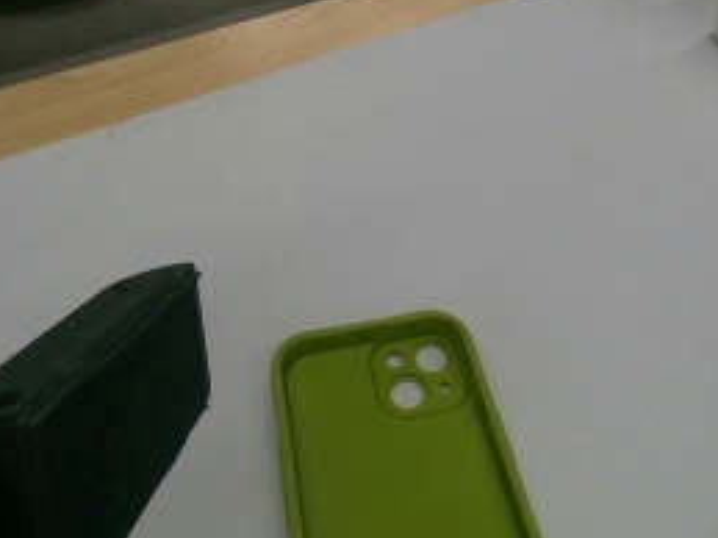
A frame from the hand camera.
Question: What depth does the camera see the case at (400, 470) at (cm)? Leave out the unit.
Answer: 21.0

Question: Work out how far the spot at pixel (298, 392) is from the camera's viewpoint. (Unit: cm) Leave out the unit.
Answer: 22.9

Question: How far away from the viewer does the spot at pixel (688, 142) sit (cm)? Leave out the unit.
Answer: 32.3

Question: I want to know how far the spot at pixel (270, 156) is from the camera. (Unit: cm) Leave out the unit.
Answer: 31.8

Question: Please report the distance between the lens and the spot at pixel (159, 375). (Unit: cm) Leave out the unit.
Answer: 8.0

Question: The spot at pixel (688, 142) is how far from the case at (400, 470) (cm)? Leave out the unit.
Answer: 25.2

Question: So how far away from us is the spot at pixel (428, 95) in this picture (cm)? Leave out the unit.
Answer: 35.2

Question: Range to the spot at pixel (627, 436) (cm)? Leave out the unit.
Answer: 21.7

